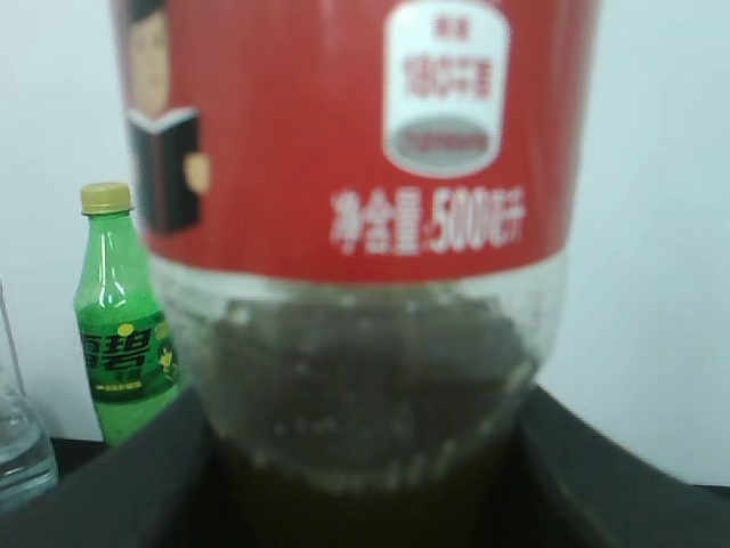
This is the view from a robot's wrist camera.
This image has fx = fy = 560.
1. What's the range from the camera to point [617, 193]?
about 42.7 cm
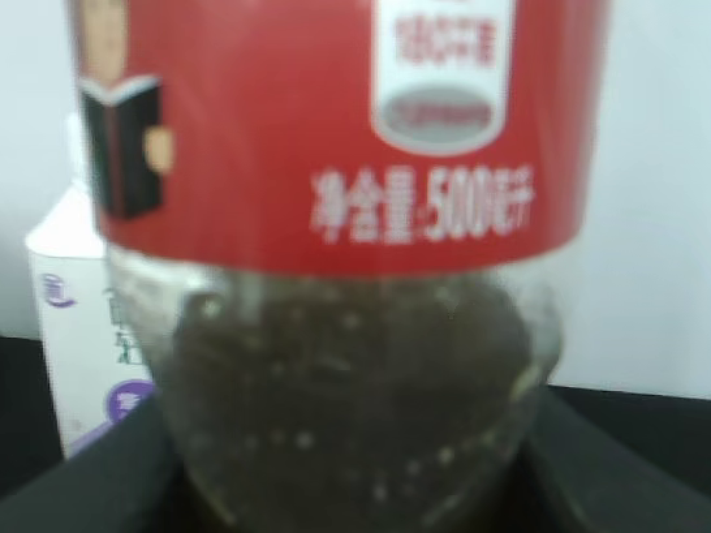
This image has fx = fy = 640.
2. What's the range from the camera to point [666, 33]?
about 26.0 cm
